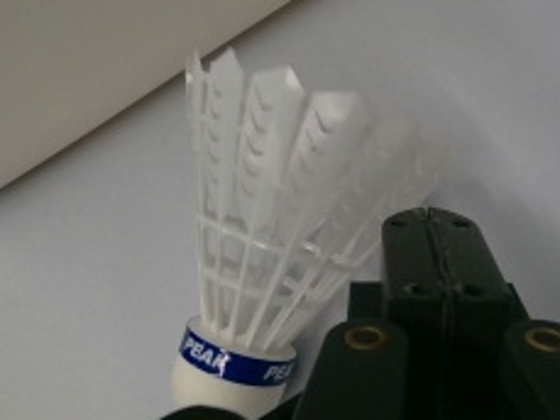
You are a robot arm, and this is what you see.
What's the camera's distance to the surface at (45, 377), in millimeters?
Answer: 168 mm.
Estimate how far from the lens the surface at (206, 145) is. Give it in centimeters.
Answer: 12.7 cm.
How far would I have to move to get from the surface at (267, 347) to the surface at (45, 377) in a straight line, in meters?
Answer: 0.084 m.
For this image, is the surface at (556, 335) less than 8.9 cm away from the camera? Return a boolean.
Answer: True
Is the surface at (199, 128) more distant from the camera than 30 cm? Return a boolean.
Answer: False
